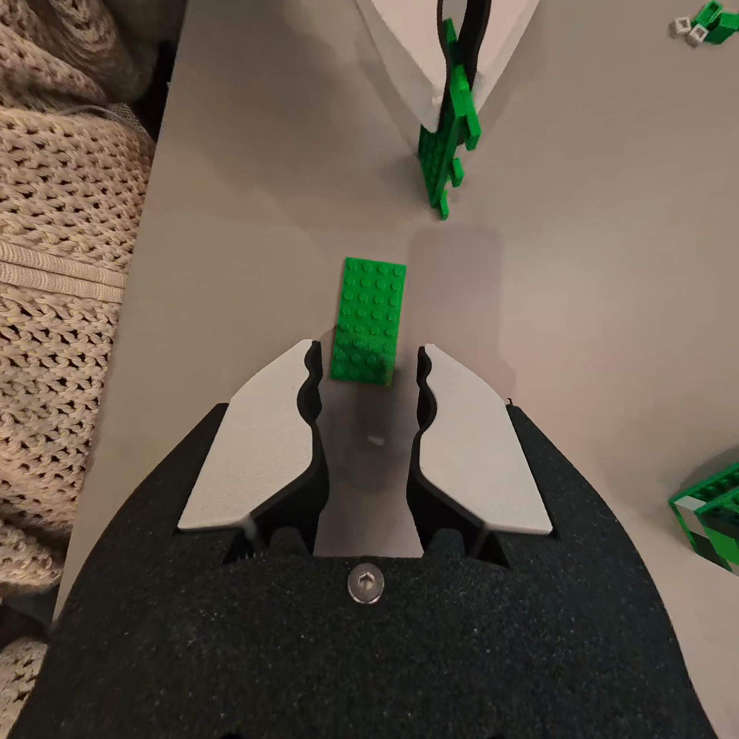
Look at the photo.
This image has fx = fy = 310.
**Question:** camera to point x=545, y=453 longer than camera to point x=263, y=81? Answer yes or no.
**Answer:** No

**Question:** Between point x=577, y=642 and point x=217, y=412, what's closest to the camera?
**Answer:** point x=577, y=642

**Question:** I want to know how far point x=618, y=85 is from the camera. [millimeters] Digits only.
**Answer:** 171

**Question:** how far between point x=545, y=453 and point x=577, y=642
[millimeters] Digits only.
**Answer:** 40

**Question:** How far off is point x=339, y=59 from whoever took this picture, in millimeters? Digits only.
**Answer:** 170

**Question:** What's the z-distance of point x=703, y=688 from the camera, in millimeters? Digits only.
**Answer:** 160

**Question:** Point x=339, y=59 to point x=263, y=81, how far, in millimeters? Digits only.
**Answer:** 43

